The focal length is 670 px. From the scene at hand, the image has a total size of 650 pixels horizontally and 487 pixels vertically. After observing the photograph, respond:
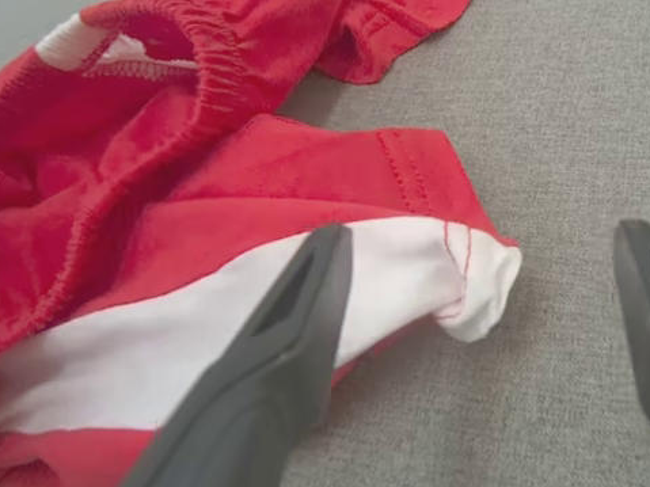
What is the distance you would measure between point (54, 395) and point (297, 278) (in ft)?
0.38

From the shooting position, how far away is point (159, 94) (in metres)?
0.23

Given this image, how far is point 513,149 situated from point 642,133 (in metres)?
0.04

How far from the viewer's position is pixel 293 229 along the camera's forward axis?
0.18 meters

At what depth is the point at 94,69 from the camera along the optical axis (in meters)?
0.23

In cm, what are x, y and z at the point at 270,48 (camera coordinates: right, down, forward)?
(-1.6, -6.4, 22.5)

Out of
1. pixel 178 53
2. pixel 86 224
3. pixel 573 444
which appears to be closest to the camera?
pixel 573 444

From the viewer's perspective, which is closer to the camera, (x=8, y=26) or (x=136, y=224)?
(x=136, y=224)

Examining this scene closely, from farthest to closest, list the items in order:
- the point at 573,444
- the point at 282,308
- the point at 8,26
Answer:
1. the point at 8,26
2. the point at 573,444
3. the point at 282,308

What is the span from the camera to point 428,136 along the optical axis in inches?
7.47

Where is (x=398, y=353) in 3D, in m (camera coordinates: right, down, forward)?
(0.019, 0.028, 0.174)

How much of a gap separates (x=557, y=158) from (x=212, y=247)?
0.332ft

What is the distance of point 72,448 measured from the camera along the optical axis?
18.7cm

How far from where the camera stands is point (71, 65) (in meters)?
0.23

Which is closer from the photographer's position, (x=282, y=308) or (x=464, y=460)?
(x=282, y=308)

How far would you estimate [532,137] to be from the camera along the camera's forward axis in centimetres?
20.1

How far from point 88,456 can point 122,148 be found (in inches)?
3.55

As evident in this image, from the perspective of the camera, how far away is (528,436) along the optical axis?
0.14 metres

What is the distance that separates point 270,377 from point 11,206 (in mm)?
166

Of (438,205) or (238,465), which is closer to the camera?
(238,465)

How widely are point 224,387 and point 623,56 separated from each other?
7.27 inches

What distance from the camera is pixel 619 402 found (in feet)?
0.46

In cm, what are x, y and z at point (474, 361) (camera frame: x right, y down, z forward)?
(3.7, 2.9, 16.2)
